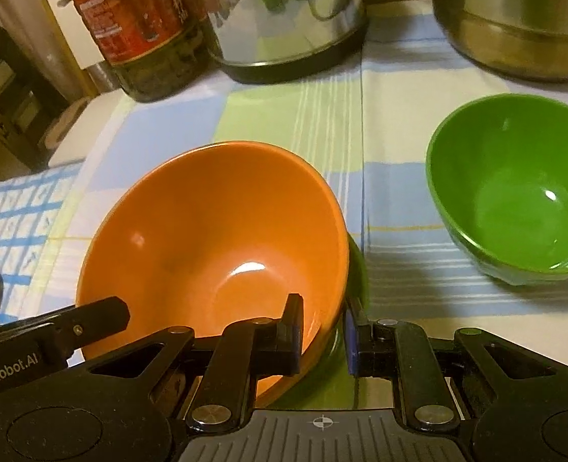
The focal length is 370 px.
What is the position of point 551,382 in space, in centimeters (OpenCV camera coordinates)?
(5.1, 3.1, 5.7)

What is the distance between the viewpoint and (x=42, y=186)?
105.3 centimetres

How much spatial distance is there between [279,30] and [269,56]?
1.50 inches

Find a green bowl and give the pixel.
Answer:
[357, 268]

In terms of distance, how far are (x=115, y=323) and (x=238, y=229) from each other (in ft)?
0.28

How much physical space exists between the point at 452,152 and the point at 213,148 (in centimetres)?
16.7

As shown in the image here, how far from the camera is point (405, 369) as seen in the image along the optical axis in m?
0.07

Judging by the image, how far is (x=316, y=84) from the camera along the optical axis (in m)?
0.44

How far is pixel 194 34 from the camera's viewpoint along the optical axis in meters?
0.49

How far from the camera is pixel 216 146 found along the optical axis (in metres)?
0.19

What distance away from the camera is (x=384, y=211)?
1.029 feet

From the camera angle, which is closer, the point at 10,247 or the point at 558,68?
the point at 558,68

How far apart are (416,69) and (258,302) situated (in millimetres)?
345

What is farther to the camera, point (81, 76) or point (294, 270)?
point (81, 76)

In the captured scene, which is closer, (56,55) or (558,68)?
(558,68)

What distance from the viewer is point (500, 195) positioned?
0.26 metres

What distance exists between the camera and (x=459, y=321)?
243 mm

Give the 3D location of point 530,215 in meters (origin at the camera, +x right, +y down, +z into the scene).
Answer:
(0.189, -0.010, 0.249)

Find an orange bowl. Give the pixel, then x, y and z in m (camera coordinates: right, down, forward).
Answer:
(221,238), at (-0.036, 0.004, 0.217)
